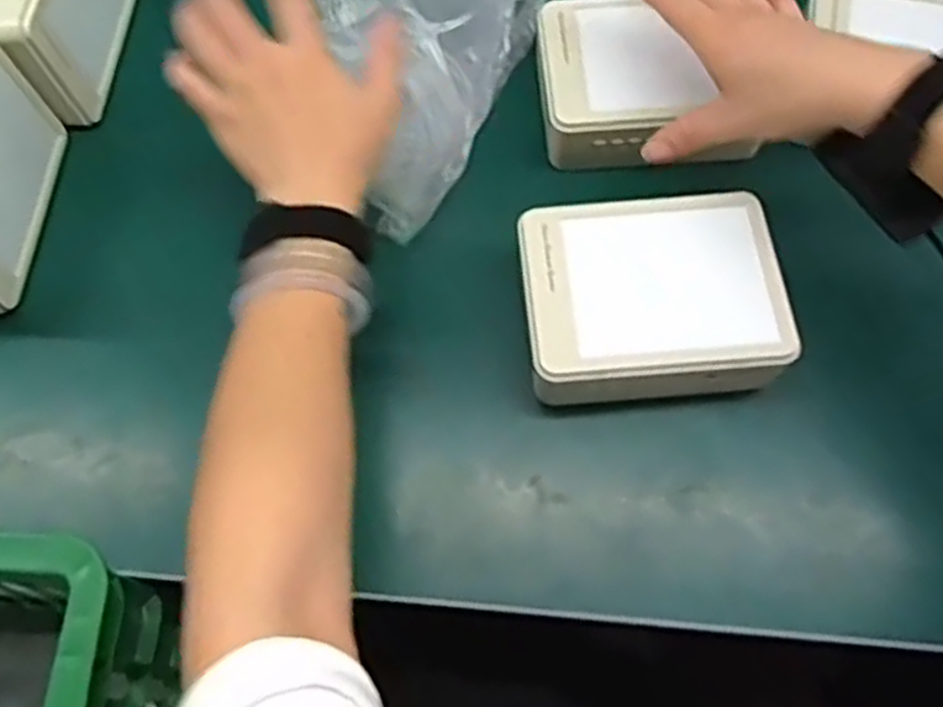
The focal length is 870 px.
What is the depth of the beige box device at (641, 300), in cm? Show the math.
Endpoints: (523, 298), (789, 298)
Physical size ≈ 15.3 cm
Size in the image = 789 − 523 = 266 px
Depth = focal length × physical size / size in the image = 870 × 15.3 / 266 = 50.0 cm
